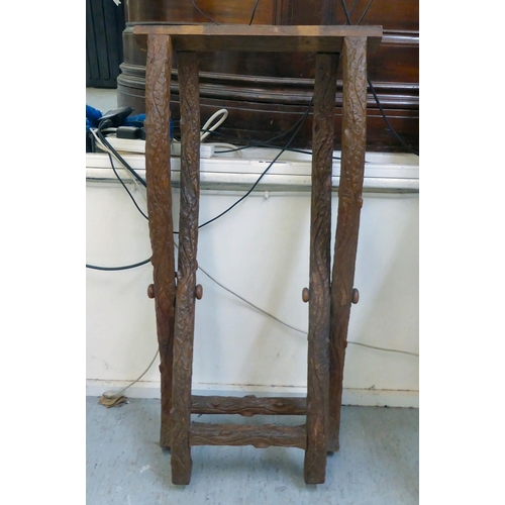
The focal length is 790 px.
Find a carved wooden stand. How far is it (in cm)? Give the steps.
Location: (320, 234)
Endpoints: (251, 444), (260, 28)
Size in the image = √((260 − 251)² + (444 − 28)²) = 416 px
True size ≈ 71.0 cm
Distance from the camera = focal length × true size ÷ size in the image = 790 × 71.0 ÷ 416 = 134.8 cm
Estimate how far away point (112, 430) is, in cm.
151.9
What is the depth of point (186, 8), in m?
1.56
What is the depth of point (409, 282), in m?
1.54
